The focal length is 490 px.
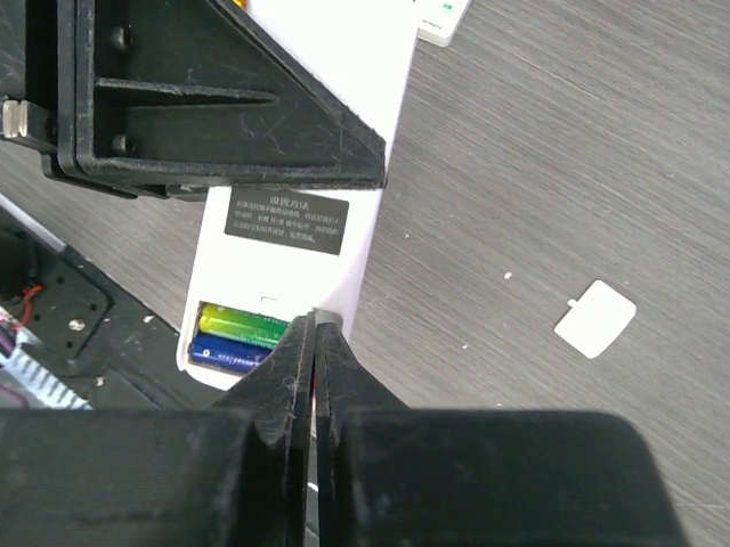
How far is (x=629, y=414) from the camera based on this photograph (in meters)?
0.369

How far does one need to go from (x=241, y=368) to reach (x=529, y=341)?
276 millimetres

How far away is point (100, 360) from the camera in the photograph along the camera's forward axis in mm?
407

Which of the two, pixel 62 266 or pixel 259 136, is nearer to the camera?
pixel 259 136

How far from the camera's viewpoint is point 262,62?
0.447ft

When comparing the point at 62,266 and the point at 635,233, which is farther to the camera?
the point at 62,266

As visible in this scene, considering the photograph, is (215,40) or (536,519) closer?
(536,519)

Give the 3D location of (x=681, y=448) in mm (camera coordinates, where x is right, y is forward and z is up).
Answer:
(222, 365, -124)

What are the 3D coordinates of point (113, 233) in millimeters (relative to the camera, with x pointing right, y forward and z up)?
(-220, 412, 35)

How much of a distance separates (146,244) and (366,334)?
203 mm

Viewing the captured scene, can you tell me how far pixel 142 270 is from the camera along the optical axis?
0.409 metres

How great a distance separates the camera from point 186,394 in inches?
15.82

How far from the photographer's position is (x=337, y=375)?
0.319 ft

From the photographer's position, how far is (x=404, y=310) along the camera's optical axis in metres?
0.386

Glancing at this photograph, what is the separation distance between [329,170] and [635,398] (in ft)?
1.083

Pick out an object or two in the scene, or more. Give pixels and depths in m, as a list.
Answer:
- blue battery (222,356): 0.153 m
- white battery cover (595,319): 0.369 m
- green battery (243,324): 0.152 m

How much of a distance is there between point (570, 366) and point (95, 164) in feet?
1.138

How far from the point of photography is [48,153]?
12.6 centimetres
